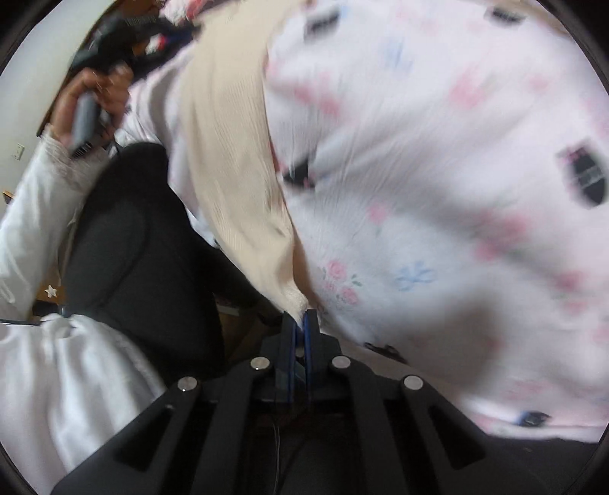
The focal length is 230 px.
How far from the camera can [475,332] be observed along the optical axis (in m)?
0.087

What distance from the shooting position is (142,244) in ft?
0.722

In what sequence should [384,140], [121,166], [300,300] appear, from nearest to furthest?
1. [384,140]
2. [300,300]
3. [121,166]

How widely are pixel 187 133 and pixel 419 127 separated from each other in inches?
7.05

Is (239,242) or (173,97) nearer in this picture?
(239,242)

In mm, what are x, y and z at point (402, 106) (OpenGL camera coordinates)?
(41, 59, -72)

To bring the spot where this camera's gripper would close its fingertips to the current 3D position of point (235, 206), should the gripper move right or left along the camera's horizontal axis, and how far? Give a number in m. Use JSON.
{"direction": "left", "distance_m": 0.043}

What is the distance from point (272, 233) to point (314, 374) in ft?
0.286

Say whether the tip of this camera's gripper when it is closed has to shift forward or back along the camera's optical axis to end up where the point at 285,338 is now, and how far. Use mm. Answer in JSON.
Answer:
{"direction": "back", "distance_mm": 32}

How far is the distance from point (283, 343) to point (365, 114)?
102mm

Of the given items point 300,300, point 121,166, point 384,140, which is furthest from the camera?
point 121,166

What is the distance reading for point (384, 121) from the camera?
0.078 meters

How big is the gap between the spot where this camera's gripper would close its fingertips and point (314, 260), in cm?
3.6

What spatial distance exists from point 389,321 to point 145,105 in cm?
46.2

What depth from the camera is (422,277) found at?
9.8cm

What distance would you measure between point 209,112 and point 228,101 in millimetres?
22

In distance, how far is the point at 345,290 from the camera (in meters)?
0.131

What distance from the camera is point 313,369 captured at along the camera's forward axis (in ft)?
0.260

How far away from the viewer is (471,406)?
0.101m

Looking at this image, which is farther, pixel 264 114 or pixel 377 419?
pixel 264 114

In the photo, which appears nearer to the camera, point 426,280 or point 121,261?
point 426,280

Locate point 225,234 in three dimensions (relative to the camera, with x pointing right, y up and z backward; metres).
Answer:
(-0.048, 0.015, -0.149)

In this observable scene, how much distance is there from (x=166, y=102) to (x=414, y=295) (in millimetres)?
323

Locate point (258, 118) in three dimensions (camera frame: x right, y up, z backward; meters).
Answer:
(-0.024, 0.081, -0.121)

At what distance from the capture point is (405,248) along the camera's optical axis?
9.9 cm

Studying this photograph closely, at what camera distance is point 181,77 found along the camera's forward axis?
0.178 m

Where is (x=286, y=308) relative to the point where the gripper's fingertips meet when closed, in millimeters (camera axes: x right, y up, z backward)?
(-8, 8, 0)
